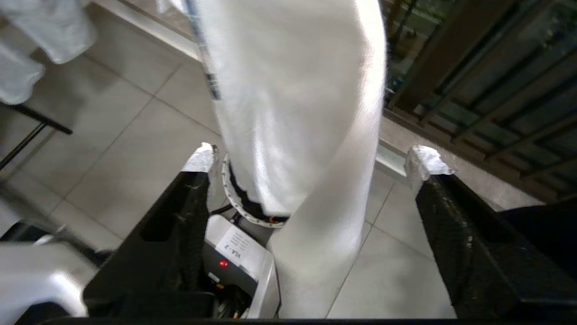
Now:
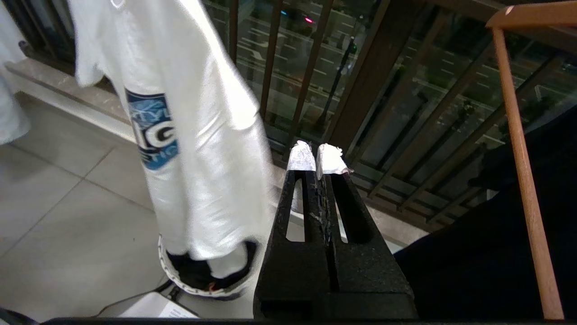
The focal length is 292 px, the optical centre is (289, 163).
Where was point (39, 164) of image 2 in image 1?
[115, 79]
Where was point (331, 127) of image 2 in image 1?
[423, 55]
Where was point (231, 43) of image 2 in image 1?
out of view
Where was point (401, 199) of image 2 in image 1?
[493, 148]
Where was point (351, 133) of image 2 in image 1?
[448, 65]
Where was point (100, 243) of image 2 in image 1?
[171, 160]
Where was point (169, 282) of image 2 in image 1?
[232, 204]
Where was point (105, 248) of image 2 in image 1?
[176, 166]
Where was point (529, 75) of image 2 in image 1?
out of view
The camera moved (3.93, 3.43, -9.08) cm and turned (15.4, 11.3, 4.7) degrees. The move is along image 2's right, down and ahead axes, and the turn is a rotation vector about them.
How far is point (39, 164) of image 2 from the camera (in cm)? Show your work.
Match in image 1: (115, 79)
Lens distortion: small
Corrected for the turn = (115, 79) rotated by (-15.4, -11.3, -4.7) degrees = (30, 172)
Disparity in x = 30 − 39 = -9 px, too small to triangulate
Estimated depth ≈ 137.1 cm
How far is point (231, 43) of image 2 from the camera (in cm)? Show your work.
Match in image 1: out of view, so can't triangulate
Estimated depth ≈ 90.3 cm
